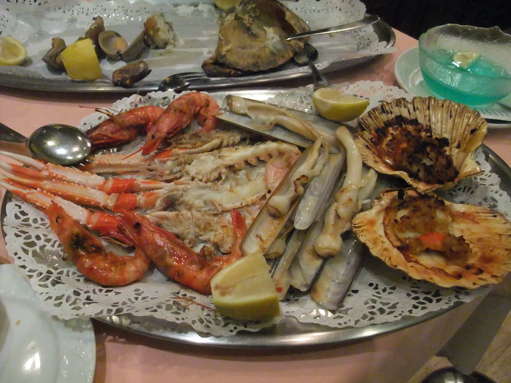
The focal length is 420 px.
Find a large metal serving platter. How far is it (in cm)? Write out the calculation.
Location: (290, 324)
Opposite edges: (104, 320), (508, 192)
Size in pixels = √((508 - 104)² + (320 - 192)²) = 424 px
True size ≈ 31.2 cm
Distance = focal length · true size / size in pixels = 420 · 31.2 / 424 = 30.9 cm
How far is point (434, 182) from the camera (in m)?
0.375
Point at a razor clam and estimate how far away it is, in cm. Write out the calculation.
Location: (342, 260)
Opposite edges: (325, 307), (375, 172)
Size in pixels = √((375 - 325)² + (307 - 172)²) = 144 px
True size ≈ 11.4 cm
Distance = focal length · true size / size in pixels = 420 · 11.4 / 144 = 33.2 cm
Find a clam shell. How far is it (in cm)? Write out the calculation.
Location: (432, 129)
Opposite edges: (355, 134), (480, 145)
Size in pixels = √((480 - 355)² + (145 - 134)²) = 125 px
True size ≈ 12.1 cm
Distance = focal length · true size / size in pixels = 420 · 12.1 / 125 = 40.7 cm
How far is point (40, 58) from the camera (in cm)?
59.5
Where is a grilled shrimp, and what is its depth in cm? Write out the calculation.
Location: (178, 251)
Opposite edges: (119, 227), (224, 267)
Size in pixels = √((224 - 119)² + (267 - 227)²) = 112 px
True size ≈ 9.5 cm
Distance = focal length · true size / size in pixels = 420 · 9.5 / 112 = 35.6 cm
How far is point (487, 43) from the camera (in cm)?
52.3
